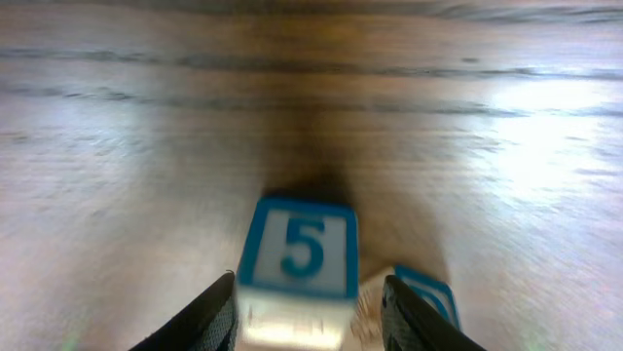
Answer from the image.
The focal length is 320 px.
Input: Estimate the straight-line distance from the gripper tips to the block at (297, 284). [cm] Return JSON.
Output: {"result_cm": 2.2}
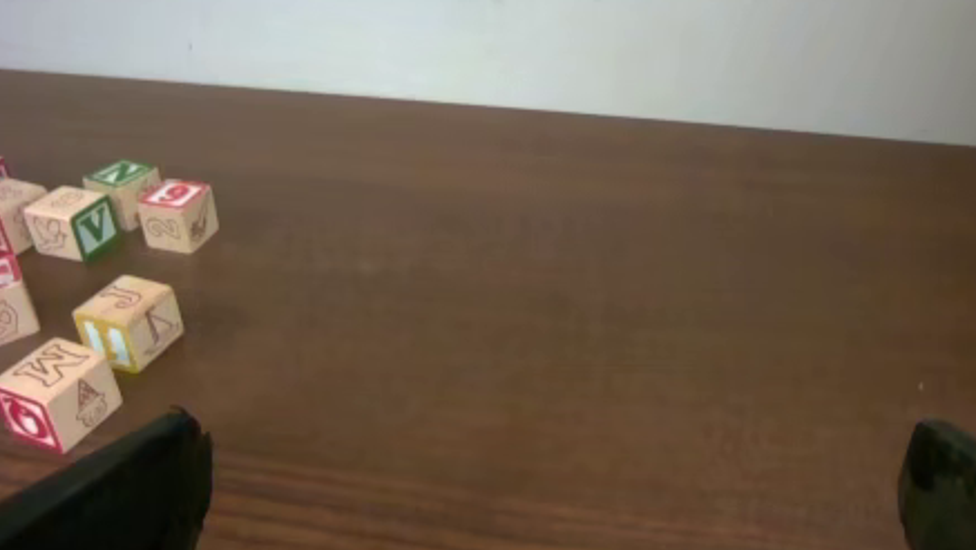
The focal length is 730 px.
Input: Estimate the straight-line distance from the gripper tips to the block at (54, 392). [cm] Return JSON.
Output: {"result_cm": 28.4}
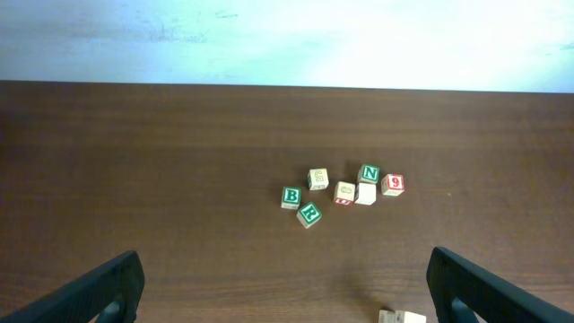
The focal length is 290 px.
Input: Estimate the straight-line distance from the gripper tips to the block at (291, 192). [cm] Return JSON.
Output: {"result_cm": 40.5}
